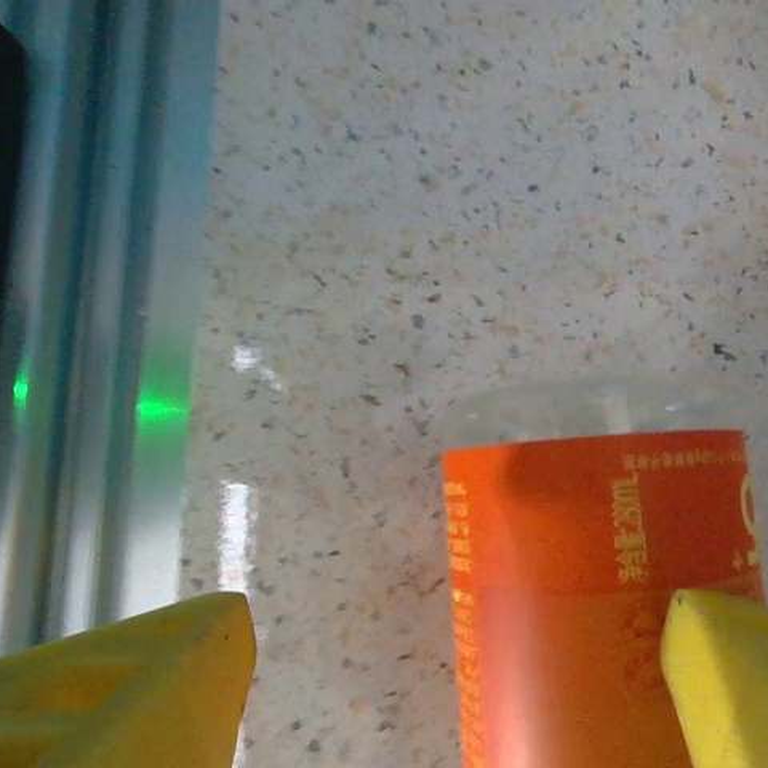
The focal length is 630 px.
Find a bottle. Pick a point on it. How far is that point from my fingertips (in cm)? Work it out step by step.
Where the fingertips would meet: at (459, 623), depth ~ 9.3 cm
Bottle: at (599, 496), depth ~ 9.5 cm
Forward = object depth - fingertip depth = 9.5 - 9.3 = 0.2 cm
Right of the fingertips ~ 2.1 cm
Down from the fingertips ~ -1.8 cm
Distance = sqrt(forward**2 + right**2 + down**2) = sqrt(0.2**2 + 2.1**2 + (-1.8)**2) = 2.8 cm
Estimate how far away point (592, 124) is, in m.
0.166
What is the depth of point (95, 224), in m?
0.170
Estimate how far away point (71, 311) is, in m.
0.167
